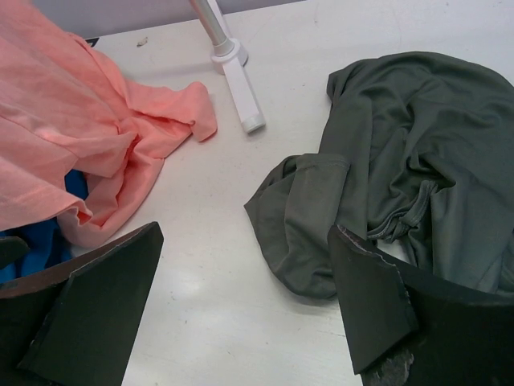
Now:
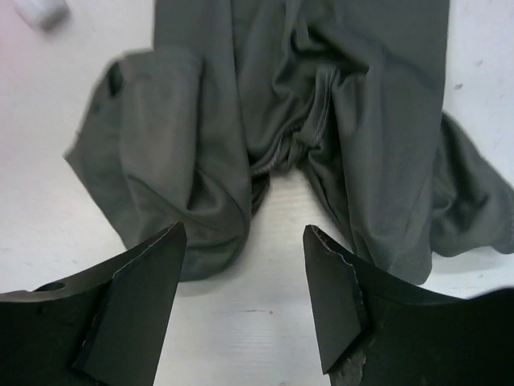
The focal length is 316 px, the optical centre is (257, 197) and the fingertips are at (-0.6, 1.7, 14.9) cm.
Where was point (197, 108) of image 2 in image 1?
[342, 189]
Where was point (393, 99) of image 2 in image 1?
[475, 206]
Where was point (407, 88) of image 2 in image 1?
[487, 202]
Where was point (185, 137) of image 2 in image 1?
[333, 203]
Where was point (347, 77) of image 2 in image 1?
[442, 189]
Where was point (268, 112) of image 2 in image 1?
[384, 202]
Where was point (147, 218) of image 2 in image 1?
[291, 250]
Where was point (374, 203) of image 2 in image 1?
[451, 265]
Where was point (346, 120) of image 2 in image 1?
[437, 211]
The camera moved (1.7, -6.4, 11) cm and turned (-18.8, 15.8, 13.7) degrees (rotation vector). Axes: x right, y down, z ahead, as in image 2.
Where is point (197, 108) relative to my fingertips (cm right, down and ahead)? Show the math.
Same point in image 1: (342, 189)
Lens distortion: small
Without the rotation = (342, 189) rotated by (18.8, -15.8, -13.7) degrees = (238, 72)
Shift in x = 238 - 197 = 41 px
Pixels from centre = 238 - 257 = -19 px
Depth = (focal length × move right - pixels from centre × move ahead) / shift = (316 × 1.7 - (-19) × 11) / 41 = (537.2 - (-209)) / 41 = 746.2 / 41 = 18.2 cm
Right of the camera = (x - centre x) × depth / focal length = (197 - 257) × 18.2 / 316 = -3.5 cm
Down from the camera = (y - centre y) × depth / focal length = (108 - 197) × 18.2 / 316 = -5.1 cm
From the fingertips = (right, down, depth) - fingertips = (-3.5, -5.1, 18.2) - (-0.6, 1.7, 14.9) = (-2.9, -6.8, 3.3) cm
Between the fingers? no
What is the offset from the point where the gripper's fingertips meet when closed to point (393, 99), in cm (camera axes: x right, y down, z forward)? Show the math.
Same point in image 1: (475, 206)
Lens distortion: small, but there's too little parallax to triangulate reliably
Estimated depth ≈ 18.0 cm
Right of the camera ≈ 7.9 cm
Down from the camera ≈ -5.7 cm
From the fingertips = (right, down, depth) - fingertips = (7.9, -5.7, 18.0) - (-0.6, 1.7, 14.9) = (8.5, -7.4, 3.1) cm
Between the fingers? no
